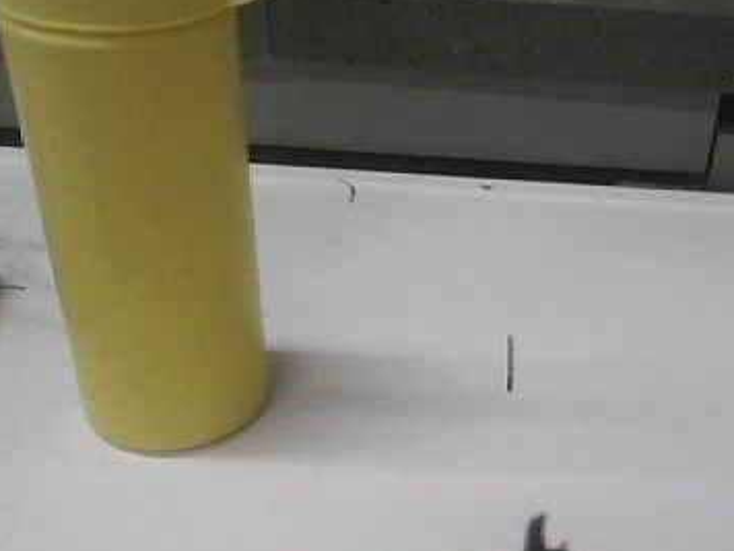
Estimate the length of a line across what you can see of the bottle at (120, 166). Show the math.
Actual size ~ 6.0 cm
Endpoints: (36, 180), (246, 146)
Apparent size = sqrt((246 - 36)**2 + (180 - 146)**2) = 213 px
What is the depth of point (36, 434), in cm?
34.7
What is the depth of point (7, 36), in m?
0.268
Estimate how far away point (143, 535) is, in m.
0.313
